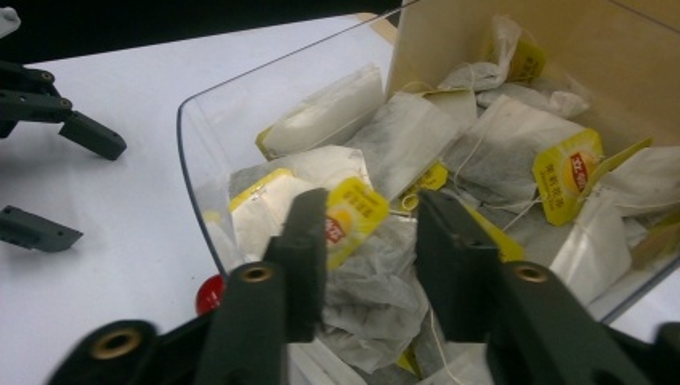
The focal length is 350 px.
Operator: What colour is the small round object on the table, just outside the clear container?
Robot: Red
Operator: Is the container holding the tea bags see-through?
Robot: Yes, it is see-through.
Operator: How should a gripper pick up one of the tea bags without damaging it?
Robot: Pinch it gently and lift slowly so the thin paper doesn't tear.
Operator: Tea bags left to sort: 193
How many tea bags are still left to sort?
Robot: There are 193 tea bags left to sort.
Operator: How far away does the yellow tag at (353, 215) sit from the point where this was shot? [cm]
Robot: 12.0cm
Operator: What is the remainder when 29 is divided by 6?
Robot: The remainder is 5.
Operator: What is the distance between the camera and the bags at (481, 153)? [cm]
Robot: 13.2cm
